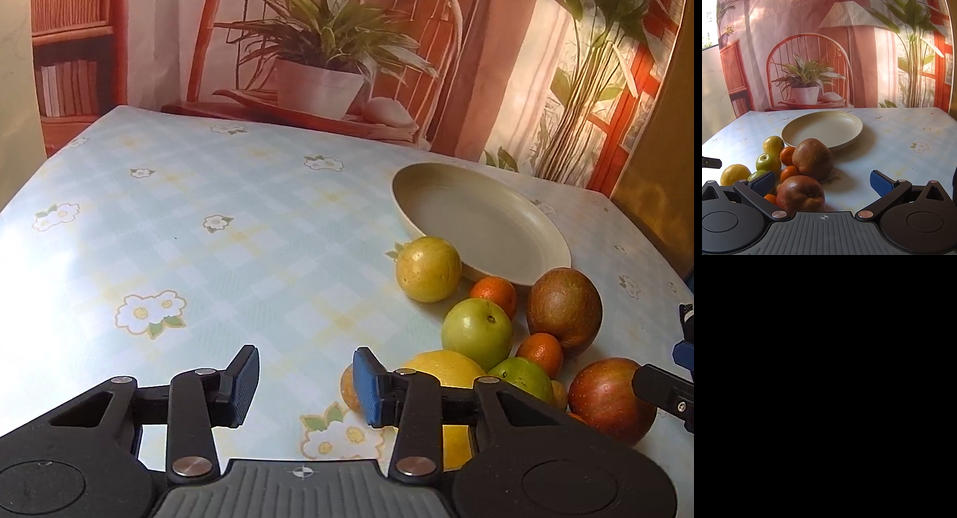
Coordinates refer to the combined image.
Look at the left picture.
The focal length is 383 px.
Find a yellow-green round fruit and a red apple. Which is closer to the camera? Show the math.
Yellow-green round fruit: pixel (428, 270), depth ≈ 24.7 cm
Red apple: pixel (611, 399), depth ≈ 16.1 cm
Compare the depths: 16.1 < 24.7
Answer: red apple
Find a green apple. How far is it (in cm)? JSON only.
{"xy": [477, 333], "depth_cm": 20.7}
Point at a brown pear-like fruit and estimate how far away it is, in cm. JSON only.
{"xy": [565, 305], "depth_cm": 21.5}
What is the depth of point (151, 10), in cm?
46.0
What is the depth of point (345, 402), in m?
0.205
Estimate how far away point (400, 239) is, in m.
0.329
